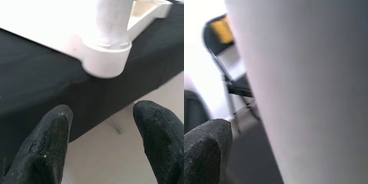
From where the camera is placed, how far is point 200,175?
71 millimetres

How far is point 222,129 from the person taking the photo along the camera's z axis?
3.59 inches

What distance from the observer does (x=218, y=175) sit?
0.084 m

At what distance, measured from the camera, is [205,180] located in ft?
0.243

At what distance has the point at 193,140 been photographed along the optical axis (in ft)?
0.249

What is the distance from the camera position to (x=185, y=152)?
0.231 feet

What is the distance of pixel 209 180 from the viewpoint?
0.077 meters

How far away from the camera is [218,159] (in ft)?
0.274

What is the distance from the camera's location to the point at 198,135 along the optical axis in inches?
3.14
